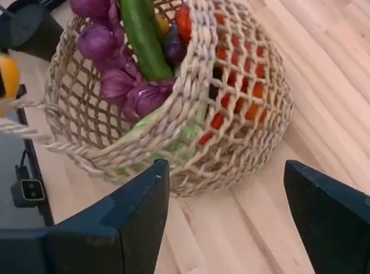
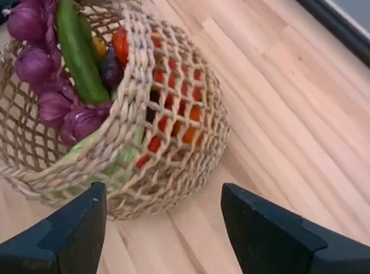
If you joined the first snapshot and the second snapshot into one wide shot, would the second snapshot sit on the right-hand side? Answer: yes
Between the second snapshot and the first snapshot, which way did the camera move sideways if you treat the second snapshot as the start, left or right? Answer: left
